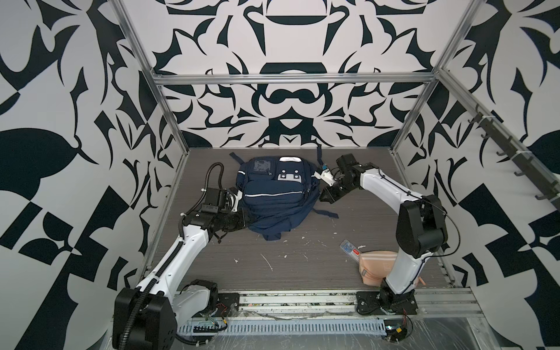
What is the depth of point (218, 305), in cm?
74.2
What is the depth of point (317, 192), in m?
0.902
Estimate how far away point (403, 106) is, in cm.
108.4
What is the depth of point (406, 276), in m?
0.585
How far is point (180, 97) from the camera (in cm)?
104.4
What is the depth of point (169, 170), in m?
1.160
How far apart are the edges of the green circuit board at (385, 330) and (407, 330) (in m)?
0.069
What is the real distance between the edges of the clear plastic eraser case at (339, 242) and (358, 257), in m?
0.089
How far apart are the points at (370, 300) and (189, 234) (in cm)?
64.2
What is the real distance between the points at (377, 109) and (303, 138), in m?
0.406
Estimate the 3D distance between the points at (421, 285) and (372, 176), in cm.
47.4
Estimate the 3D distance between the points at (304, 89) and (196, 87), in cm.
49.7
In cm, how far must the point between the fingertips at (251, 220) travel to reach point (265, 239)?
9.0
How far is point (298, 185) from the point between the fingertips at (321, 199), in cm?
11.1
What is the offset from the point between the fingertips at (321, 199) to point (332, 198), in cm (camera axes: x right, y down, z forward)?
2.3, -1.5, -10.9
